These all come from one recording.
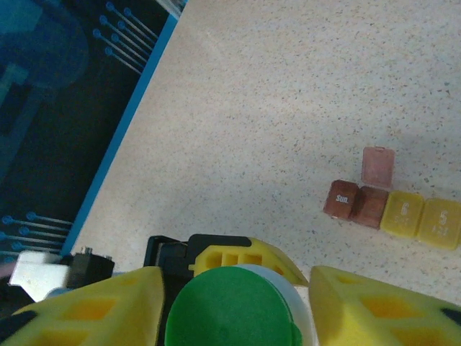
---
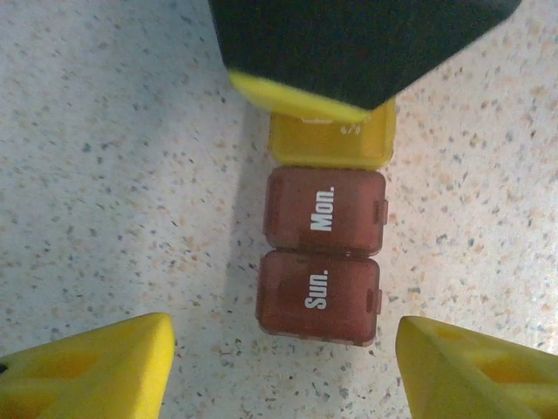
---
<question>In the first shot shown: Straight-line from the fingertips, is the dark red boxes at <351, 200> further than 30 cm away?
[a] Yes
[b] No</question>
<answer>[b]</answer>
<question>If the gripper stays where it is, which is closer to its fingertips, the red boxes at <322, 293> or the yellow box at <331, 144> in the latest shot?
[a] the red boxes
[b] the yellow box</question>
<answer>[a]</answer>
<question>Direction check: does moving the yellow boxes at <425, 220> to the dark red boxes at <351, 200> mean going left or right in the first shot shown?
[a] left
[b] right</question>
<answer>[a]</answer>
